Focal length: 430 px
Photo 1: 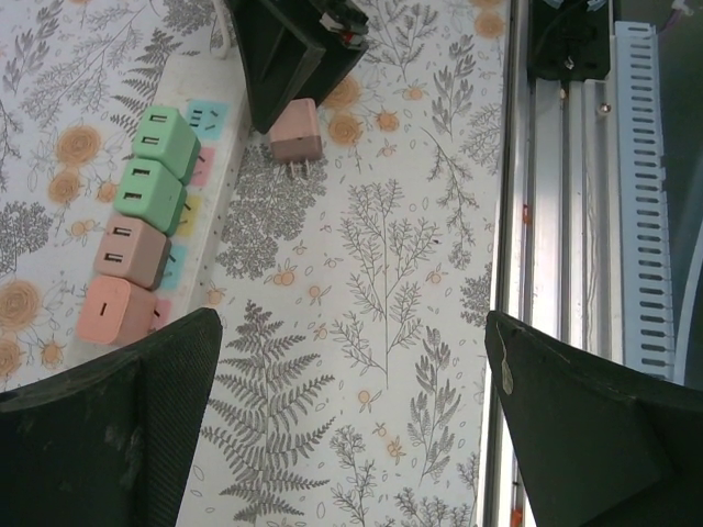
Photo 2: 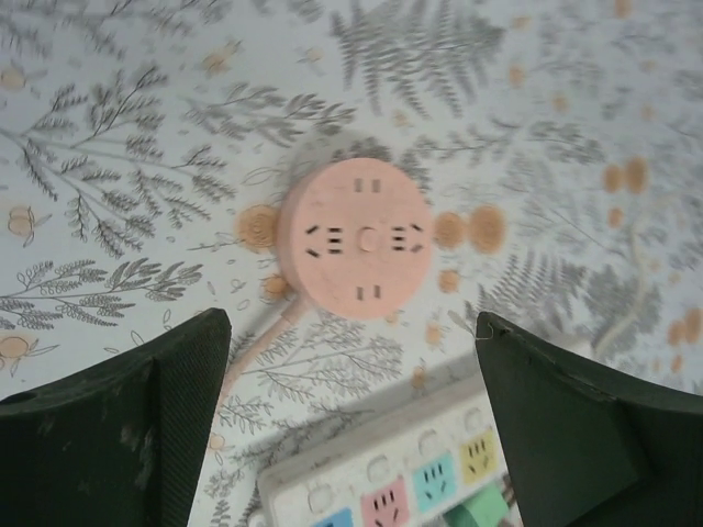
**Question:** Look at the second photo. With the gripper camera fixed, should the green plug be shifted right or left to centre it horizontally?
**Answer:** left

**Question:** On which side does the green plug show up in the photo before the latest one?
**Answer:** left

